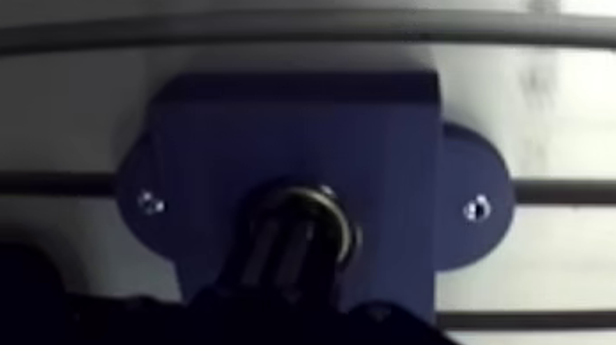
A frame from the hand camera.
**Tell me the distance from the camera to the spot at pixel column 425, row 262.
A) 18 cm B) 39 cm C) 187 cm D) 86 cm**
A

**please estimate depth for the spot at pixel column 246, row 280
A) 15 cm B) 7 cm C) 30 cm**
A

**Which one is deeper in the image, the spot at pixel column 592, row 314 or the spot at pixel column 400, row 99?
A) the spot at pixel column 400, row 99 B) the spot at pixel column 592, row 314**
B

